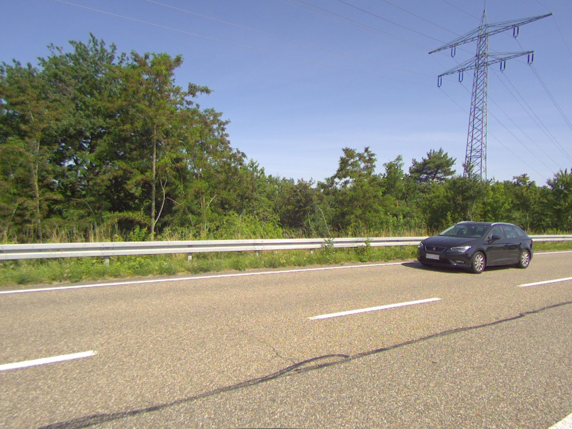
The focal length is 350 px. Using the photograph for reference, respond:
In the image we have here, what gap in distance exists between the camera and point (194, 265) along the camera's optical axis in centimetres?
884

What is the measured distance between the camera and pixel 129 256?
851cm

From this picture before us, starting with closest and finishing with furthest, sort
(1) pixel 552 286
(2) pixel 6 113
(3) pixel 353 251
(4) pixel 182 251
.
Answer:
(1) pixel 552 286 < (4) pixel 182 251 < (3) pixel 353 251 < (2) pixel 6 113

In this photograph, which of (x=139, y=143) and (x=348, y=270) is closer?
(x=348, y=270)

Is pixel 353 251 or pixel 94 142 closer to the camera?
pixel 353 251

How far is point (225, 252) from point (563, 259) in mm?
12426

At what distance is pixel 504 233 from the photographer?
11225 mm

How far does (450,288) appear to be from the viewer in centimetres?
743

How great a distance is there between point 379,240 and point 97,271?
9251 mm

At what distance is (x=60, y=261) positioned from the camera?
7410 millimetres

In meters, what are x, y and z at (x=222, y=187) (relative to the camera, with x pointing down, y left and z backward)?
(-1.81, 4.56, -24.88)

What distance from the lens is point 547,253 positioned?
1546 centimetres

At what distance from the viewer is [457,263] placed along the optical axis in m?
11.4

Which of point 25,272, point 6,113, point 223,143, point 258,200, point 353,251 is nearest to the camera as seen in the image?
point 25,272

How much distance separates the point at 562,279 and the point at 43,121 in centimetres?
1998

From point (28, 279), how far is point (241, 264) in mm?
4797

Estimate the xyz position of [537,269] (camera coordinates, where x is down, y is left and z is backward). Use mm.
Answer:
(1553, -7446, -10751)

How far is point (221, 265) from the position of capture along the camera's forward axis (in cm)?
919

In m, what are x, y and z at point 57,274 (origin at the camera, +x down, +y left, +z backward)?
(1.20, 4.81, -7.19)

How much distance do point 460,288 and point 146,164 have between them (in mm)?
14704

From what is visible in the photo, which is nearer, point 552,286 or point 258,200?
point 552,286

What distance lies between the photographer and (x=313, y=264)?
407 inches

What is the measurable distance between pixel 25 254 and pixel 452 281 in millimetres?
9413
